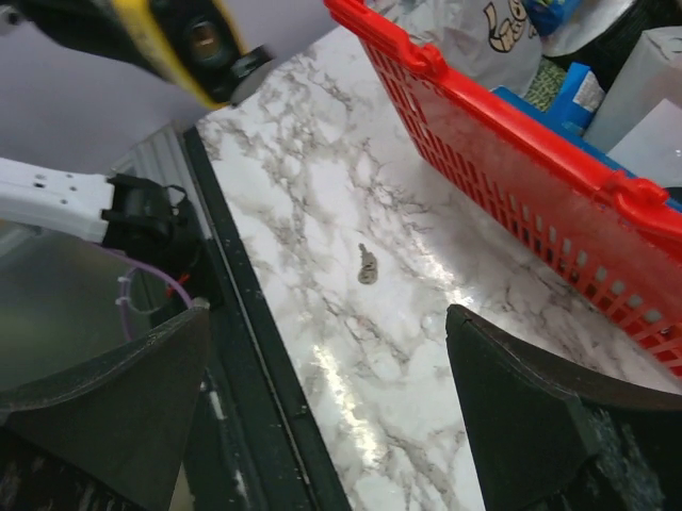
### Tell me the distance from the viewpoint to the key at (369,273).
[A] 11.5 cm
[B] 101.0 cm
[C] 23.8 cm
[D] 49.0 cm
D

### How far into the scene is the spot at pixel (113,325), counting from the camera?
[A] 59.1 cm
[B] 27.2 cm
A

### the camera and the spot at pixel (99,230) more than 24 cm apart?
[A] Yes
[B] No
A

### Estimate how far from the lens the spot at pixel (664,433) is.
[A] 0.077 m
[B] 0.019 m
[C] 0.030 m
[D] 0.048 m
D

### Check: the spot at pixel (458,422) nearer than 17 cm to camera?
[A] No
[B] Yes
A

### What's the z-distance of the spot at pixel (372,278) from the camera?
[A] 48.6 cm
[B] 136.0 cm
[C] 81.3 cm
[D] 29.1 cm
A

